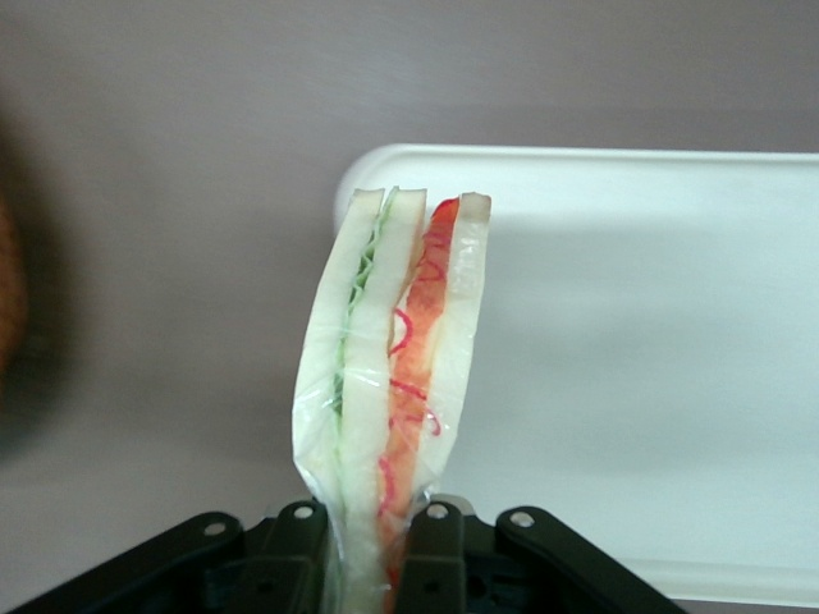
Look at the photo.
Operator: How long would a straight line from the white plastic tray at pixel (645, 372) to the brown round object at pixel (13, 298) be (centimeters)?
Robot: 34.5 centimeters
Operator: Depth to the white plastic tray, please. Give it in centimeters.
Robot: 27.6 centimeters
